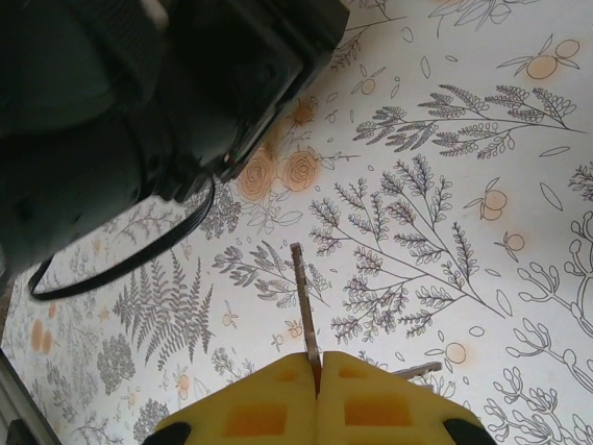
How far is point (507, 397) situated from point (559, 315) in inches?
1.56

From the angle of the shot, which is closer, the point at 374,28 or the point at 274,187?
the point at 374,28

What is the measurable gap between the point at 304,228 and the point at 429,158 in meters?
0.086

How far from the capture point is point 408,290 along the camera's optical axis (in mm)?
197

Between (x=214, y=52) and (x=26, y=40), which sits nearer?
(x=26, y=40)

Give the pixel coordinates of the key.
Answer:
(306,302)

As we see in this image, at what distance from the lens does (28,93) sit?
8.7 centimetres

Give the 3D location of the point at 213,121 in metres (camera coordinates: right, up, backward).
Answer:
(-0.033, 0.040, -0.163)

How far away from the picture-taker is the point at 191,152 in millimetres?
157

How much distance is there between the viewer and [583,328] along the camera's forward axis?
0.147m

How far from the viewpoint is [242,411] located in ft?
0.234

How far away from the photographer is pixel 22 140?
0.108 meters

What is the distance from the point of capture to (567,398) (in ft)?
0.485

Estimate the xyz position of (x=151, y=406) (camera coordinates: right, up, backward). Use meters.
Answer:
(-0.117, -0.149, -0.332)

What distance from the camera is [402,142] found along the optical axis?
21.1 cm

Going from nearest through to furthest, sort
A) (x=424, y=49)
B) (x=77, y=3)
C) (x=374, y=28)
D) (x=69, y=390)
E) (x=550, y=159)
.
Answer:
(x=77, y=3) < (x=550, y=159) < (x=424, y=49) < (x=374, y=28) < (x=69, y=390)

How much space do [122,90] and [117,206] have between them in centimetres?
4.8

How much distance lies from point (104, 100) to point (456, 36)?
0.172m
